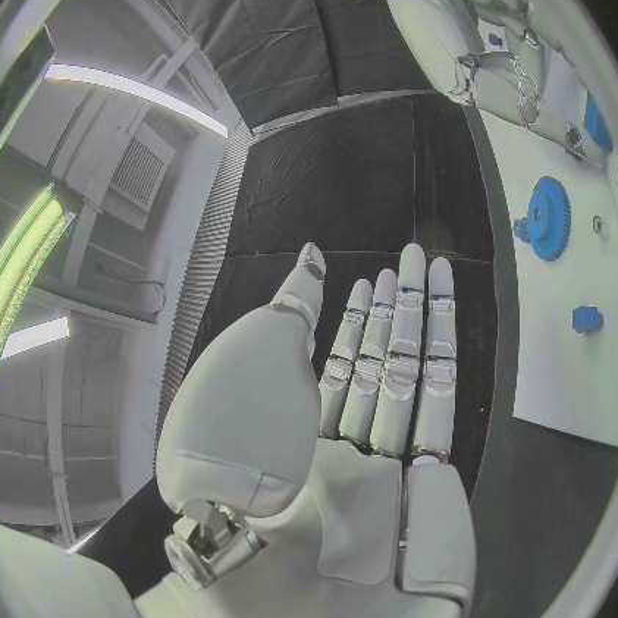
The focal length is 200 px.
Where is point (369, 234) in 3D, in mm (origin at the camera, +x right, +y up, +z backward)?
(233, 232, -731)

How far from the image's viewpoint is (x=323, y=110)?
3.300 feet

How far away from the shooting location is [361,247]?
2.413ft

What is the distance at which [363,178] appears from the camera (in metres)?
0.784

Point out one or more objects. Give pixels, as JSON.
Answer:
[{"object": "blue gear", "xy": [546, 207]}]

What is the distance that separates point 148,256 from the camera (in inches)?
70.15

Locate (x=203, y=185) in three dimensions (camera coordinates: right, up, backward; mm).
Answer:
(-961, 931, -1549)

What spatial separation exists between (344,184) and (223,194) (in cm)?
95.0

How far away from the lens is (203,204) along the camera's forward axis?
1.459 metres

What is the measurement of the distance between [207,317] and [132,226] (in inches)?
61.65

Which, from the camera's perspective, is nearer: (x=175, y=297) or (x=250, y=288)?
(x=250, y=288)

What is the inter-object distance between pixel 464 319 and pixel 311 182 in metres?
0.803

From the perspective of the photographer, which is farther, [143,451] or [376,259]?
[143,451]

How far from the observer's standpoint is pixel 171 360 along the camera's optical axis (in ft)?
4.028

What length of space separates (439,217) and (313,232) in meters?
0.515

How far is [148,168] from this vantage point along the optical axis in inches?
60.72

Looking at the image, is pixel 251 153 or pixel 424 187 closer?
pixel 424 187

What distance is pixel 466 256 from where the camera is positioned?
550 millimetres
